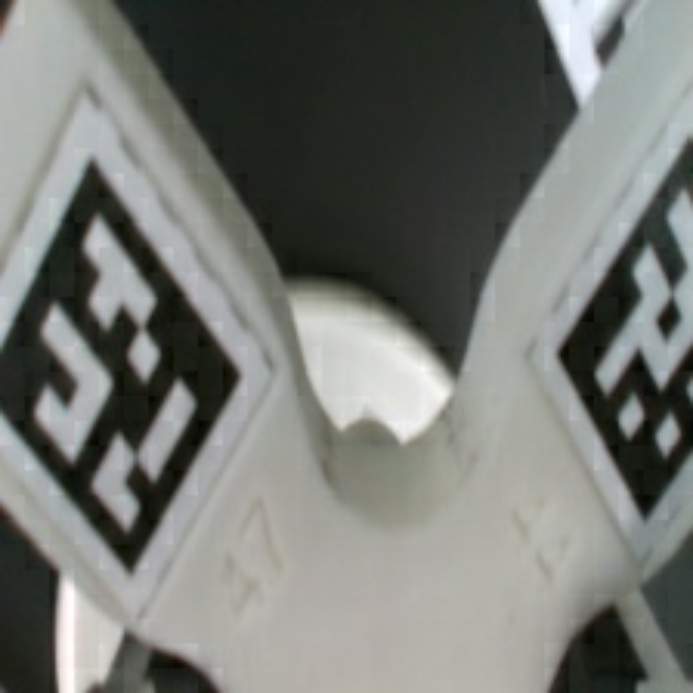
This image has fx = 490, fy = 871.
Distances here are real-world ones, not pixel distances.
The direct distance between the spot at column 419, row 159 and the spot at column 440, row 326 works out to 4 cm.
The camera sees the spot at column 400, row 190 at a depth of 20 cm.
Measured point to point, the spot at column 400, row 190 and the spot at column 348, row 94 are 3 cm apart.
